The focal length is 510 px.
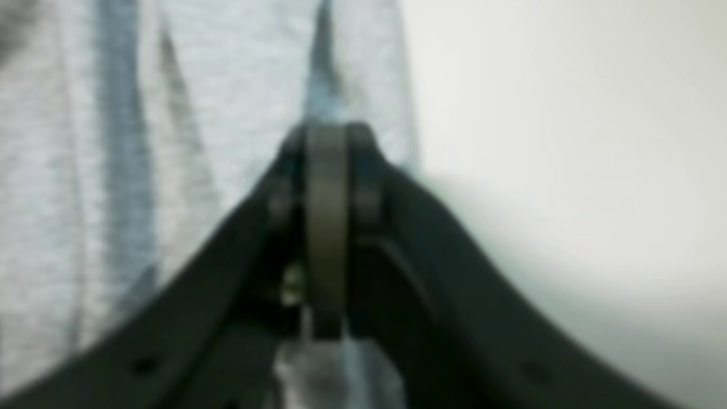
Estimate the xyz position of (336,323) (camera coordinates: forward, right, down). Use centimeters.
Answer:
(10.1, -0.5, 2.3)

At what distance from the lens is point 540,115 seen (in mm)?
150

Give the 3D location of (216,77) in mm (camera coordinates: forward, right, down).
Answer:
(137, -40, -35)

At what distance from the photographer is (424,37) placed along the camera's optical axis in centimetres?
15.3

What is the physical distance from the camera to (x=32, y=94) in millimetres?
143

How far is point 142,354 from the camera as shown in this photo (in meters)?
0.059

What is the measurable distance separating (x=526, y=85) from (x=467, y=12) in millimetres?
28

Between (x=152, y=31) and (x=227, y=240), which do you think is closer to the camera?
(x=227, y=240)

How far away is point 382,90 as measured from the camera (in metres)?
0.144

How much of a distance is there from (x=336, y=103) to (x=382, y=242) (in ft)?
0.207

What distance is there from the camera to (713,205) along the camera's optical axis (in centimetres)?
14.7

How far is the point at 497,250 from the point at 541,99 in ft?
0.150

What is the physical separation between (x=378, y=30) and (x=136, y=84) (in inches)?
2.81

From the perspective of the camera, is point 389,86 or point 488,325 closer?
point 488,325

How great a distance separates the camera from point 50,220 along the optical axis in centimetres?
13.7

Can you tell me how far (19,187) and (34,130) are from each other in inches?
0.66

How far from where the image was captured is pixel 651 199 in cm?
14.7

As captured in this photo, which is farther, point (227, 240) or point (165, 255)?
point (165, 255)

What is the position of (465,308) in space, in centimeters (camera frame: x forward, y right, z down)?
(7.0, 1.4, 1.4)

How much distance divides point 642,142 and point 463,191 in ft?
0.171

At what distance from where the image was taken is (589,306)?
0.480 ft
